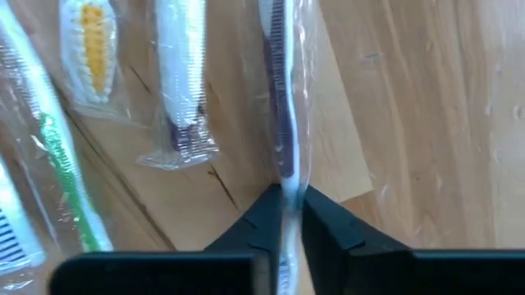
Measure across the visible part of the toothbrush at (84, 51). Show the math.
Real size ≈ 1.3 cm
Endpoints: (62, 51), (116, 51)
Apparent size = 116 - 62 = 54 px
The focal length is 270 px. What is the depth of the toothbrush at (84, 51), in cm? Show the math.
Distance from the camera = focal length * real size / apparent size = 270 * 1.3 / 54 = 6.5 cm
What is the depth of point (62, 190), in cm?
8.2
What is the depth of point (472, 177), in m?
0.103
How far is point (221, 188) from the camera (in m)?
0.090
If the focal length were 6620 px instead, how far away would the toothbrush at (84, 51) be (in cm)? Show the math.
Distance from the camera = focal length * real size / apparent size = 6620 * 1.3 / 54 = 159.4 cm
